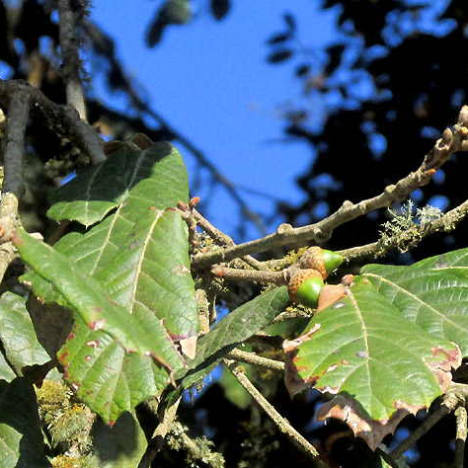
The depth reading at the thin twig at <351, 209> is 39.3 centimeters.
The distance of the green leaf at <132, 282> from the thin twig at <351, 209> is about 8.7 centimeters.
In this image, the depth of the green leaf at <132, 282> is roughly 43.0 centimeters.
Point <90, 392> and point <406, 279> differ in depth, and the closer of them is point <90, 392>.
